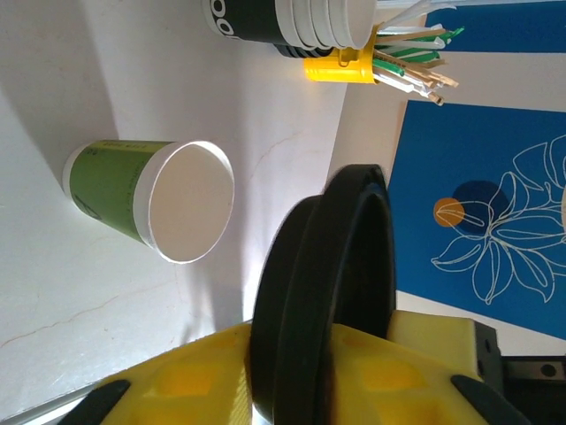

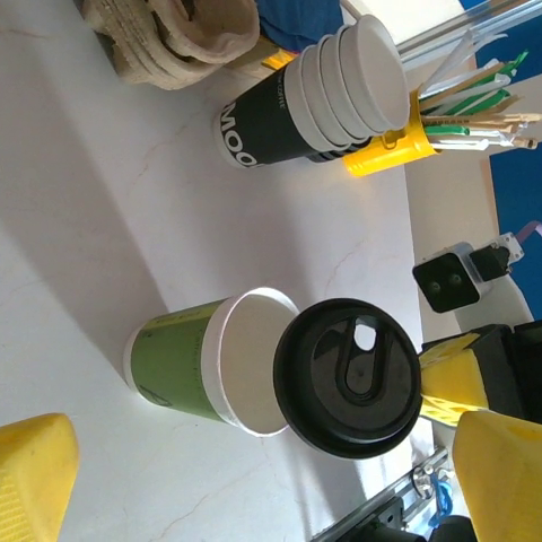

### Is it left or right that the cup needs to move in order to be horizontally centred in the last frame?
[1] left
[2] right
[1]

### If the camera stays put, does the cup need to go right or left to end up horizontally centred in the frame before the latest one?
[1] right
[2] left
[1]

